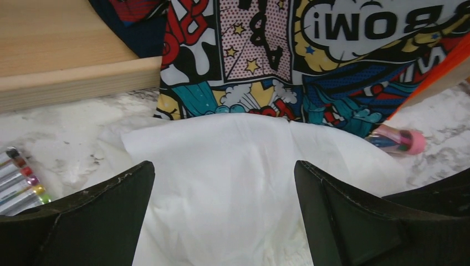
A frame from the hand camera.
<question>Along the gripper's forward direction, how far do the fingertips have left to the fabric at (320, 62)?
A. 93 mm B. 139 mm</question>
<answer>B.</answer>
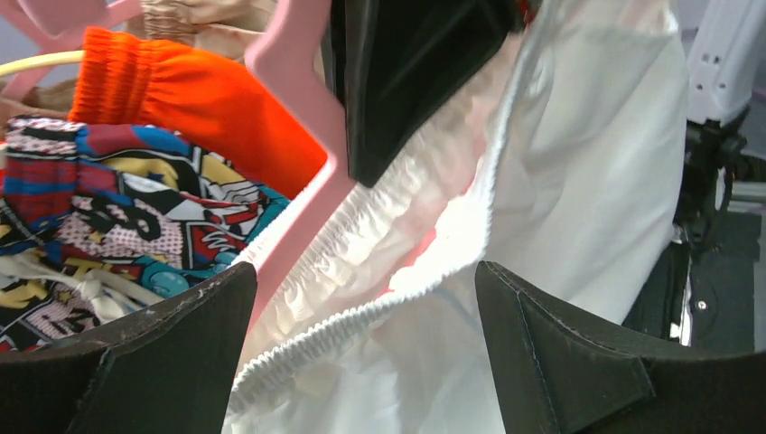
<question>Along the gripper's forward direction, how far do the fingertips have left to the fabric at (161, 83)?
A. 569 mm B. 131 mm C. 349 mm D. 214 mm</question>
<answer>D.</answer>
